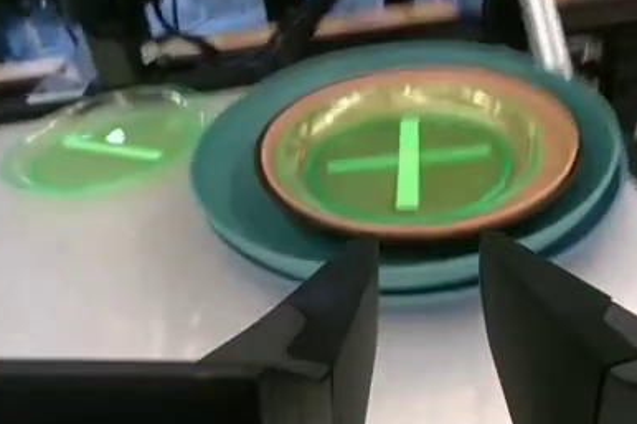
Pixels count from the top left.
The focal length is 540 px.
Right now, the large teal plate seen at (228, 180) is 22.7 cm from the gripper tips.
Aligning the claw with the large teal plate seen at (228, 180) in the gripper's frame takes 9.9 cm to the left and 6.3 cm down.
